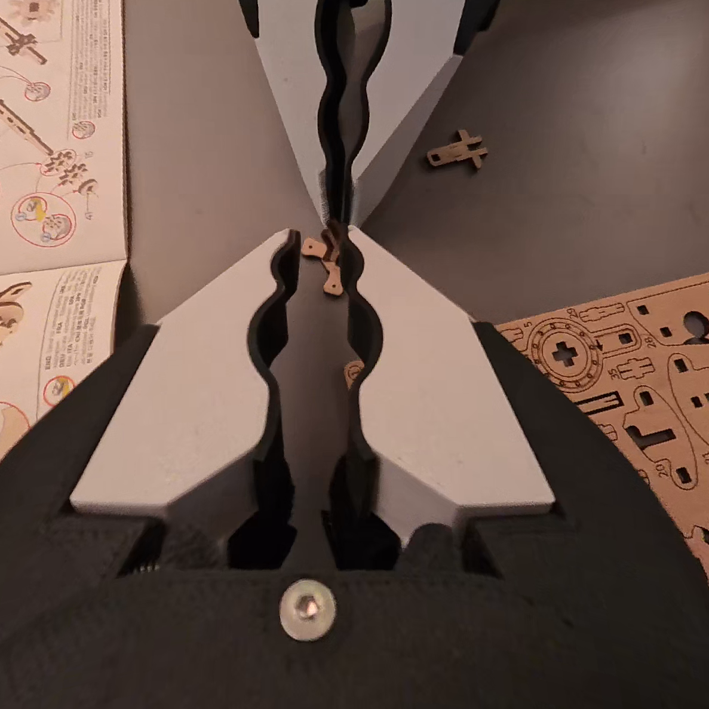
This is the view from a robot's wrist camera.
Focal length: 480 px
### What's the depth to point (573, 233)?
It's 17.9 cm away.

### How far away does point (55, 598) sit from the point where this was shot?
About 5.8 cm from the camera.

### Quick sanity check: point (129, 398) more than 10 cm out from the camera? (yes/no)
no

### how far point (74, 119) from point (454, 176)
Estimated: 15.0 cm.

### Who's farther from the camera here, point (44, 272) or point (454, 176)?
Point (454, 176) is farther.

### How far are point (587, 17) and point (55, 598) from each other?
Around 27.0 cm, point to point.

